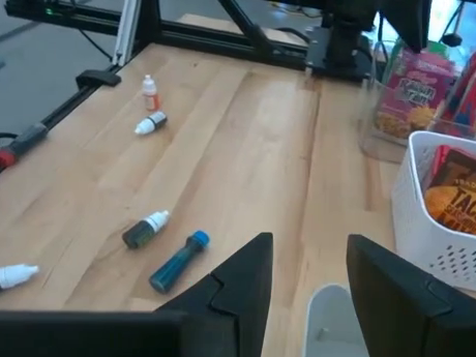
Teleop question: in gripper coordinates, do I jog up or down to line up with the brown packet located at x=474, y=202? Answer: down
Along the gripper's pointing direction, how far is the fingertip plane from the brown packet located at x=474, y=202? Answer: 179 mm
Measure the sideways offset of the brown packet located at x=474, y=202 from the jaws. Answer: right by 158 mm
